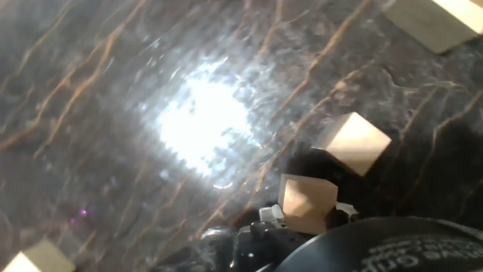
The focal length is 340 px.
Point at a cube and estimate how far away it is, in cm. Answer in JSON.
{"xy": [352, 140], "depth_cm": 21.7}
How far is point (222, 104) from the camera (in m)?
0.250
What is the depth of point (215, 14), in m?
0.250
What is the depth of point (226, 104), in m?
0.250
